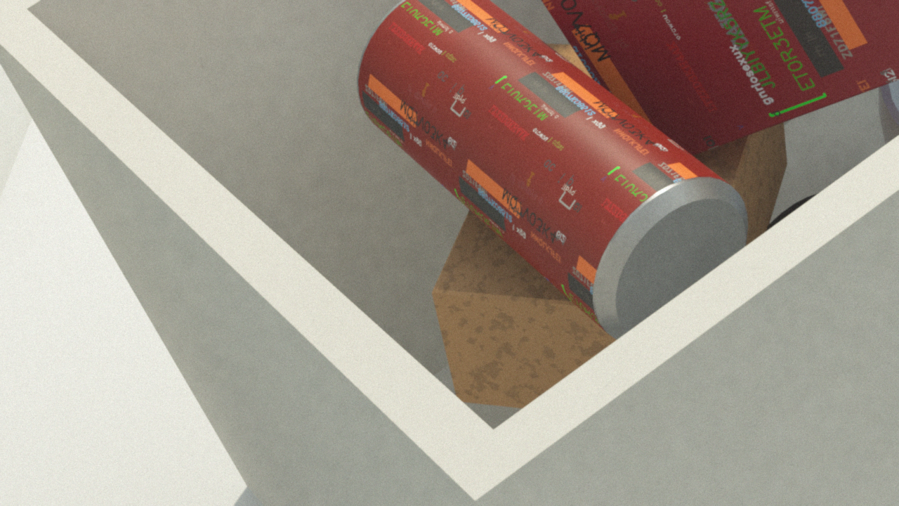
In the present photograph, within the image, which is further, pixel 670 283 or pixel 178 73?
pixel 178 73

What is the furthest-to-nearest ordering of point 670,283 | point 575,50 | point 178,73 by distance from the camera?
point 178,73, point 575,50, point 670,283

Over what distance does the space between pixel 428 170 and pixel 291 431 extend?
9.5 centimetres

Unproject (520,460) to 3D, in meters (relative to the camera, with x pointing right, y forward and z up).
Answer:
(0.015, 0.433, -0.042)

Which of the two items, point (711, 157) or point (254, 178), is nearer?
point (711, 157)

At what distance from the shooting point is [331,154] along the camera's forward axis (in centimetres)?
73.0

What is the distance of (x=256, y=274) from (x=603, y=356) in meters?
0.102

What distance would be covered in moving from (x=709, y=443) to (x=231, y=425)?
28.9cm

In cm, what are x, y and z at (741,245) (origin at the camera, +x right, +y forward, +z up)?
(8.1, 59.2, 0.2)

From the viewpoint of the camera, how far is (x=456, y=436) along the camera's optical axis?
44.4 cm

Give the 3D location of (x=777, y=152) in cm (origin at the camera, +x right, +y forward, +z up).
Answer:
(10.9, 70.5, 3.3)

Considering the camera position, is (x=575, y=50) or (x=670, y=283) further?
(x=575, y=50)

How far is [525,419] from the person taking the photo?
0.441 meters

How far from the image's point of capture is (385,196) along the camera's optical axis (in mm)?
750

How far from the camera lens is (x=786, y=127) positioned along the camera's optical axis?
32.89 inches

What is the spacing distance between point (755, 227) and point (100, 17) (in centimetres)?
21.8

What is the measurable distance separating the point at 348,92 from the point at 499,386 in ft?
0.422

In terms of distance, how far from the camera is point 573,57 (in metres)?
0.710

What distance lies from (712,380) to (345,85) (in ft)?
0.979

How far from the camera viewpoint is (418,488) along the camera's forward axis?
0.477 m

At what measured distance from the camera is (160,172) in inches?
21.91

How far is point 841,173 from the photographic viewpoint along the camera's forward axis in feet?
2.637

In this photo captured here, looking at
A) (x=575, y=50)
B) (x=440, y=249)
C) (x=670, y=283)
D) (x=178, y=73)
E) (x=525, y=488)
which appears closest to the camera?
(x=525, y=488)
